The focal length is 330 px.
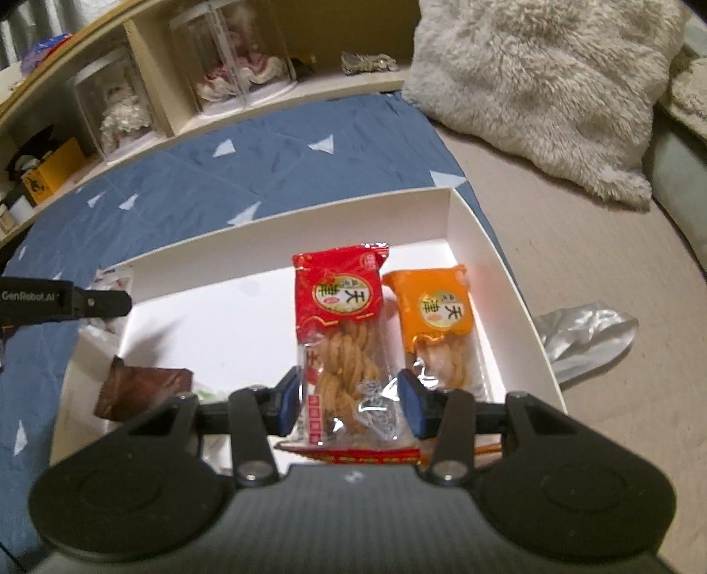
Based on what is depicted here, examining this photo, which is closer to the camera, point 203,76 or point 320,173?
point 320,173

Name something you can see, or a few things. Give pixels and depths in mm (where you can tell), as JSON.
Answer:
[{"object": "silver wrapper", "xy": [583, 336], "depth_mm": 192}, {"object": "box", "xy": [287, 211]}, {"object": "brown packet", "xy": [142, 393], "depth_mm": 201}]

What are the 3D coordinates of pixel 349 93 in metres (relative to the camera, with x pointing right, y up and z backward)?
(-0.007, 0.334, -0.460)

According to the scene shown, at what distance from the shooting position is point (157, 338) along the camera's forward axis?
247mm

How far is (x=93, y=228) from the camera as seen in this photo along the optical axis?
1.172 feet

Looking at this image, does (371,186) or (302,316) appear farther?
(371,186)

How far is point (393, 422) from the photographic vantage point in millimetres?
124

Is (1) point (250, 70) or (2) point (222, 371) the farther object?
(1) point (250, 70)

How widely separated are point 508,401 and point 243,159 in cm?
40.5

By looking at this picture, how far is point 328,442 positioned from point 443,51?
0.413 m

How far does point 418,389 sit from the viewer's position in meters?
0.106

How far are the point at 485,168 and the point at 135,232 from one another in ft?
1.391

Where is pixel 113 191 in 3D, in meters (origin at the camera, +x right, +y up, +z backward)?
(-0.386, 0.173, -0.403)

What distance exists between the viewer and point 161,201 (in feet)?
1.182

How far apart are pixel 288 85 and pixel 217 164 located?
0.816 feet

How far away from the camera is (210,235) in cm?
24.1

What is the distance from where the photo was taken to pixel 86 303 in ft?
0.461

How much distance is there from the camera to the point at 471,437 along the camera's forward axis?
0.068 metres
